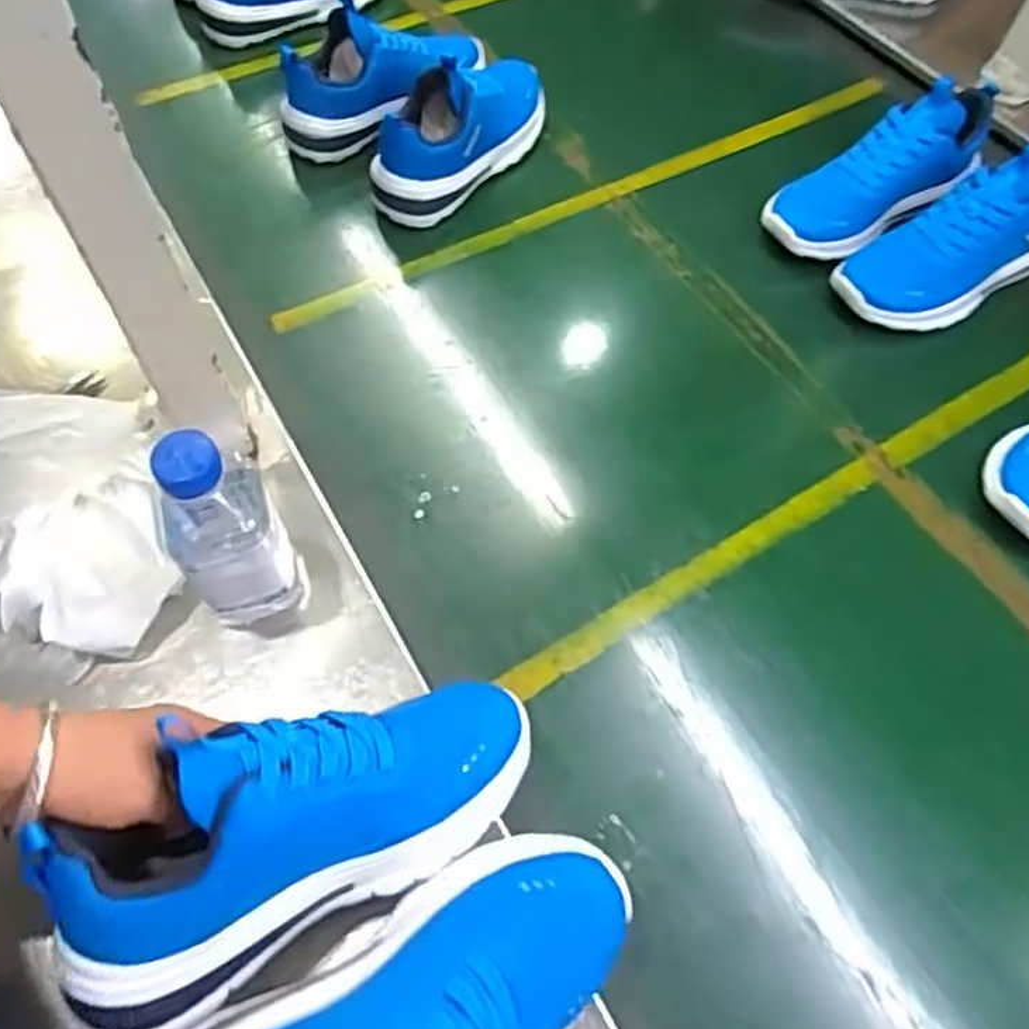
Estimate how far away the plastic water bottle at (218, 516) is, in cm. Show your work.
Opposite edges: (172, 430), (262, 621)
Real span ≈ 12.0 cm
Span in the image = √((262 − 172)² + (621 − 430)²) = 211 px
Focal length ≈ 820 px
Distance = focal length × real span ÷ span in the image = 820 × 12.0 ÷ 211 = 46.6 cm
